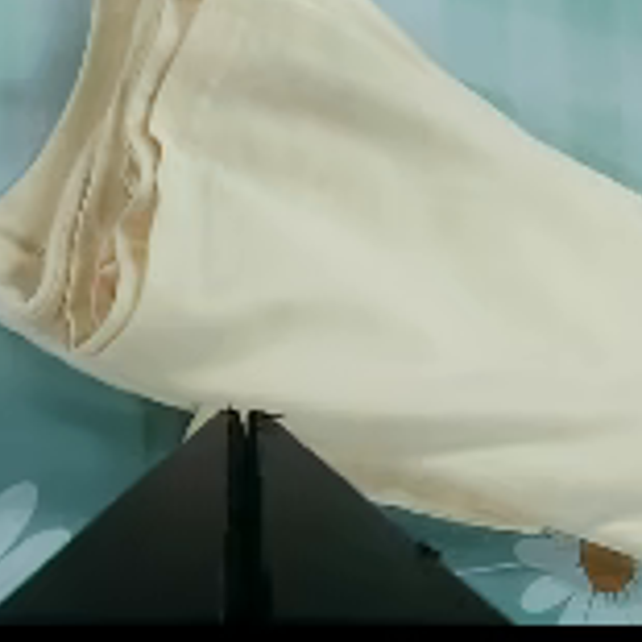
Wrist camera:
**Question:** How far back from the lens is pixel (26, 242)?
(a) 9 centimetres
(b) 17 centimetres
(c) 32 centimetres
**Answer:** c

**Question:** Measure the straight-line distance from pixel (22, 519) to pixel (35, 55).
(a) 28 centimetres
(b) 16 centimetres
**Answer:** b

**Question:** i need the depth for pixel (35, 55)
(a) 33 centimetres
(b) 16 centimetres
**Answer:** a

**Question:** What distance separates pixel (200, 383) from the camera?
(a) 20 centimetres
(b) 33 centimetres
**Answer:** b

**Question:** What's the camera depth reading for pixel (22, 519)?
(a) 21 centimetres
(b) 32 centimetres
(c) 14 centimetres
**Answer:** b

**Question:** In this image, which is closer: pixel (407, 122) or pixel (22, 242)?
(a) pixel (407, 122)
(b) pixel (22, 242)
**Answer:** b

**Question:** How far away does pixel (316, 349) sit from the point where this was shot?
(a) 35 centimetres
(b) 7 centimetres
(c) 16 centimetres
(d) 3 centimetres
**Answer:** a

